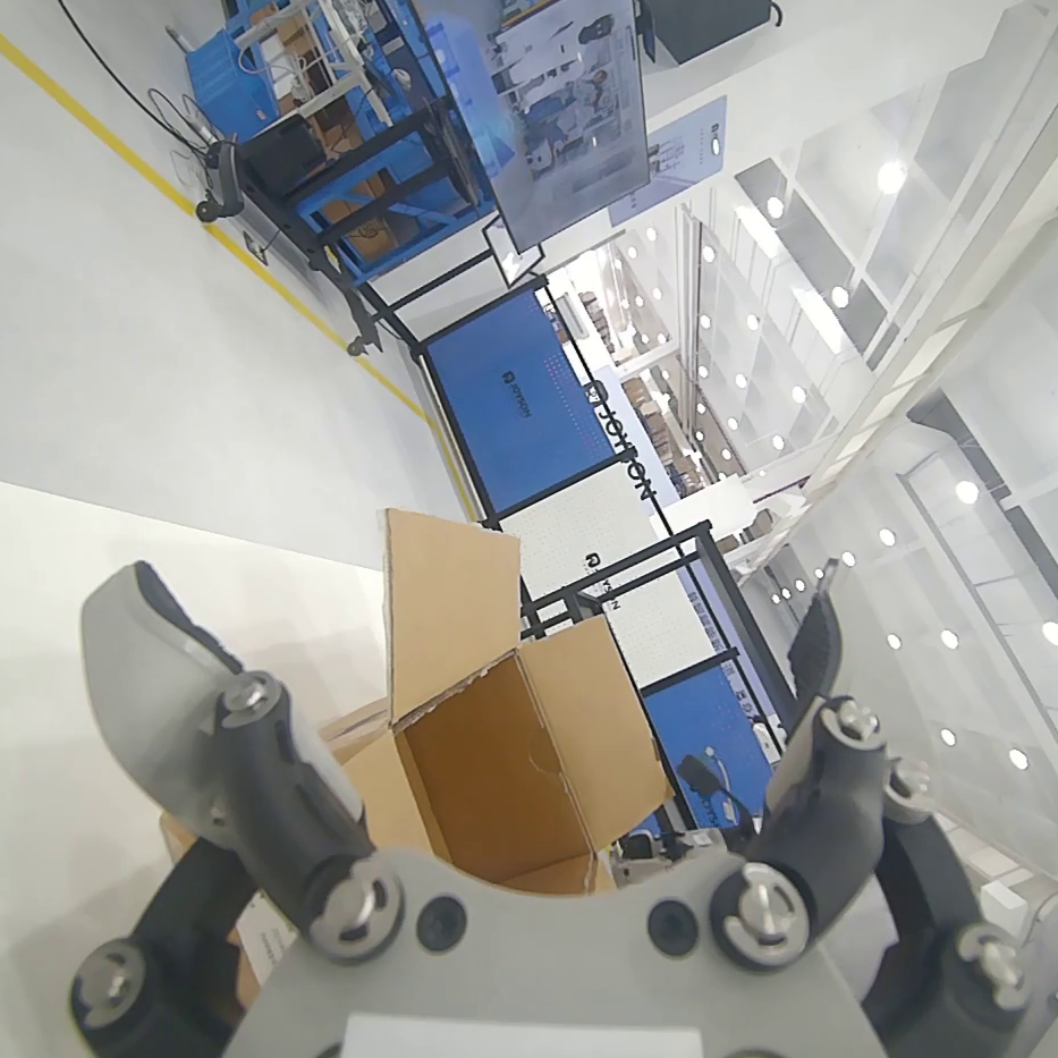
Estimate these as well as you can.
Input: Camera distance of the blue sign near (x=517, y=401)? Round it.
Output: 365 cm
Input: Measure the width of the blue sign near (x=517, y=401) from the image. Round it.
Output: 86 cm
